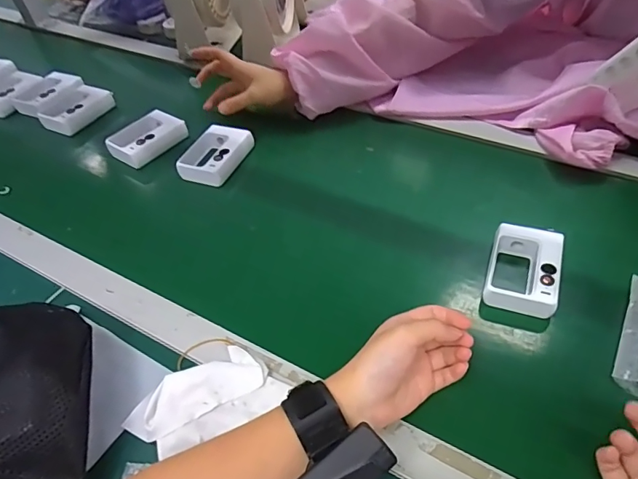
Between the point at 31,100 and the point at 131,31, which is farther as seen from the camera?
the point at 131,31

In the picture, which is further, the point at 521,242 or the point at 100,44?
the point at 100,44

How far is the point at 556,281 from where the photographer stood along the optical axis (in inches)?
16.30

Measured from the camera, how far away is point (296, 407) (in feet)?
1.055

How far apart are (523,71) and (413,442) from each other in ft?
1.938

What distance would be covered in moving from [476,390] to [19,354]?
391 millimetres

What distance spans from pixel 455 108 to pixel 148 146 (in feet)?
1.388

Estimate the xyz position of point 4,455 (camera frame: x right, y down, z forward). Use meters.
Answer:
(-0.224, 0.156, 0.327)

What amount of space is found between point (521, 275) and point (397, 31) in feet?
1.290

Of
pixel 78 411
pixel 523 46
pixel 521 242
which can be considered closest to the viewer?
pixel 78 411

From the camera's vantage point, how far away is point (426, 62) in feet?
2.308

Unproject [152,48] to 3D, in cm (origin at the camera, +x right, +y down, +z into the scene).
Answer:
(-32.6, -37.2, 96.1)

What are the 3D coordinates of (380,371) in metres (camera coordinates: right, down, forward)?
(0.046, 0.097, 0.326)

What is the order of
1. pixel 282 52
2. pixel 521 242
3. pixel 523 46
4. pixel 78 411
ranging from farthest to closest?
pixel 523 46, pixel 282 52, pixel 521 242, pixel 78 411

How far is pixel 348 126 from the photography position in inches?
26.33

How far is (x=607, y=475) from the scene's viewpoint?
306 millimetres

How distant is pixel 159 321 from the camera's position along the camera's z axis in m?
0.458

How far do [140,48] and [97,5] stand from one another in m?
0.096

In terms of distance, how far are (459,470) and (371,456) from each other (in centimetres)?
9.4

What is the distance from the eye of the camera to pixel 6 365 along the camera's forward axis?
372 mm

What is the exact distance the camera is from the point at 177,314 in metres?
0.460

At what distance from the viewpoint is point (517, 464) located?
368mm

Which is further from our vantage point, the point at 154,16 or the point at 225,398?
the point at 154,16
